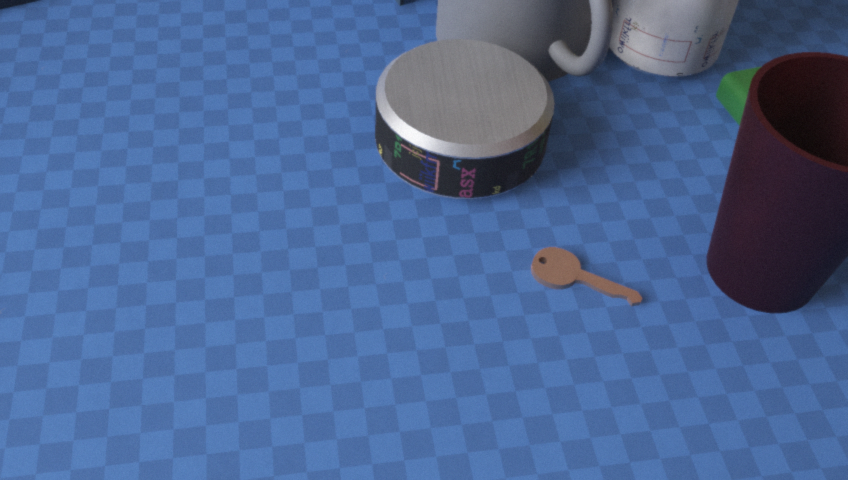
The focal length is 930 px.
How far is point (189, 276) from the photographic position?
1.308ft

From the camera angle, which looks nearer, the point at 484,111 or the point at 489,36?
the point at 484,111

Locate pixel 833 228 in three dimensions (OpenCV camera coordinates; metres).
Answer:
(0.155, -0.004, 0.350)

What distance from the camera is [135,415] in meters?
0.35

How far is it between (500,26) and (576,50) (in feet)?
0.16

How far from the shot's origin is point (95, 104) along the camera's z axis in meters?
0.47

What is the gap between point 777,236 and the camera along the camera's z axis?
36.3cm

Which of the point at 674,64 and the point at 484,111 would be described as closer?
the point at 484,111

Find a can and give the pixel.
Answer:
(462, 118)

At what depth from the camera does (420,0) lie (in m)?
0.54

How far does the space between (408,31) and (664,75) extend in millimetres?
143

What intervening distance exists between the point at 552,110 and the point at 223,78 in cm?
17.5

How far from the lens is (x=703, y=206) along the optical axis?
0.44m

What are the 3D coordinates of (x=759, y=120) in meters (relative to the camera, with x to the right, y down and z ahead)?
(0.123, -0.044, 0.340)

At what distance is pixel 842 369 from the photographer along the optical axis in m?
0.39

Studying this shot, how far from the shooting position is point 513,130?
419 millimetres

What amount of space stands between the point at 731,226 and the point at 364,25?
24.3 centimetres

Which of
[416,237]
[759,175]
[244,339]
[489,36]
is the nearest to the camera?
[759,175]
